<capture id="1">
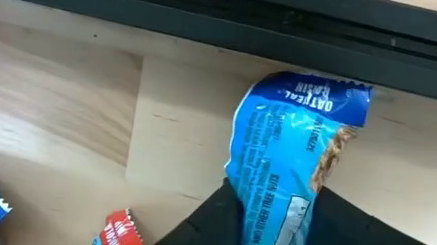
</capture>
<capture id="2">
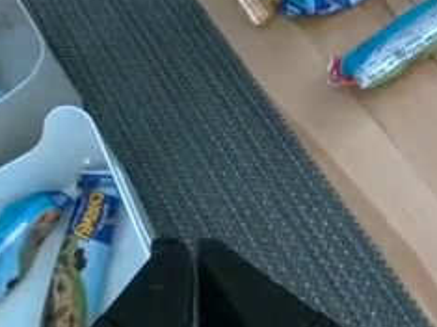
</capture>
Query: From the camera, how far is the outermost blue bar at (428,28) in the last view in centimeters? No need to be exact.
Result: 38 cm
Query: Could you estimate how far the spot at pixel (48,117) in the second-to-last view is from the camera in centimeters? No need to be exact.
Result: 11 cm
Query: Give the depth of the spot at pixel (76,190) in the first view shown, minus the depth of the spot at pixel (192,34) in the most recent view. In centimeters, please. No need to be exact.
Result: -33 cm
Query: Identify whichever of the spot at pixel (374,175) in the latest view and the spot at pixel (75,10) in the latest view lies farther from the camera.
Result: the spot at pixel (75,10) in the latest view
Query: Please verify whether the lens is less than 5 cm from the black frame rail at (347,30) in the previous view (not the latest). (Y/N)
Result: N
